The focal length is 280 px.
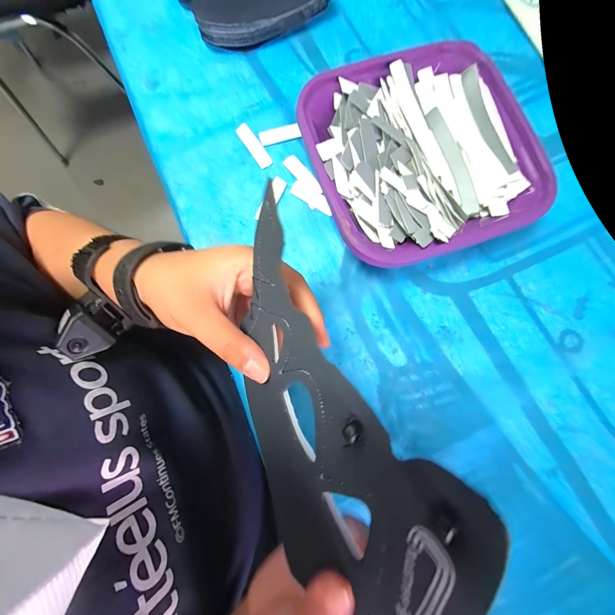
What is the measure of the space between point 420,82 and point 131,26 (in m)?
0.31

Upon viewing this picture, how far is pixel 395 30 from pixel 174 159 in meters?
0.29

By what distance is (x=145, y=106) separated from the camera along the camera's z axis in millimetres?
281

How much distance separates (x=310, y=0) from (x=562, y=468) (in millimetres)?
496

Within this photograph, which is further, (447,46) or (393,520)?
(447,46)

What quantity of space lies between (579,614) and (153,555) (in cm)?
30.6

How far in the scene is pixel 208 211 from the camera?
259mm

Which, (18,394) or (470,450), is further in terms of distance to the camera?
(470,450)

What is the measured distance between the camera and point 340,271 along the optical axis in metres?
0.25

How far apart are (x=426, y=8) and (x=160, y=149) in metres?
0.35

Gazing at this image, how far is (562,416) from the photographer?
0.747 ft

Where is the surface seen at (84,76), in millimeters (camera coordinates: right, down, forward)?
(-944, -980, 1180)

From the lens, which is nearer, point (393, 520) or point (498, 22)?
point (393, 520)

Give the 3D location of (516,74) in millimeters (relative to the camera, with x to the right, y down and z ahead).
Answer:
(226, -252, 301)

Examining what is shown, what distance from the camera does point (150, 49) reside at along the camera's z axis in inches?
11.62

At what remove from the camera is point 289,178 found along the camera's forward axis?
0.880 feet

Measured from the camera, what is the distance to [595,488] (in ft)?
0.71

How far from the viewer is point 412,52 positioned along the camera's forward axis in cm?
25.4

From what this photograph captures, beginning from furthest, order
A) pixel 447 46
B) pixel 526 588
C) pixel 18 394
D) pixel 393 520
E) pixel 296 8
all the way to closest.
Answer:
pixel 296 8, pixel 447 46, pixel 526 588, pixel 18 394, pixel 393 520

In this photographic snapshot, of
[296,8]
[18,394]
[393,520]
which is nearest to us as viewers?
[393,520]

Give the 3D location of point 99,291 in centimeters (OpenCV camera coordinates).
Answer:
(-16.1, -1.3, 21.5)

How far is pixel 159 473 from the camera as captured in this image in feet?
0.73

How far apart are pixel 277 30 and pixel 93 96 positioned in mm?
1361
